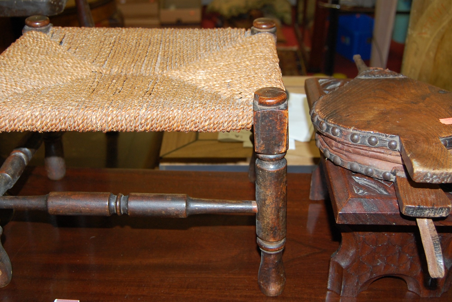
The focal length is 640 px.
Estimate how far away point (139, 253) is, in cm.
92.6
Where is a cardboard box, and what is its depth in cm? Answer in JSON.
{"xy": [180, 15], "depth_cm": 222.1}
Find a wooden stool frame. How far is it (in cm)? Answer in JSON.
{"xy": [136, 202], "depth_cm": 79.2}
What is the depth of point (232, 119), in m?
0.741
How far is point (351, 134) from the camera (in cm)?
72.7
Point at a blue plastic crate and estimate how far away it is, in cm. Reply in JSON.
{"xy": [355, 36], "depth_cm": 196.6}
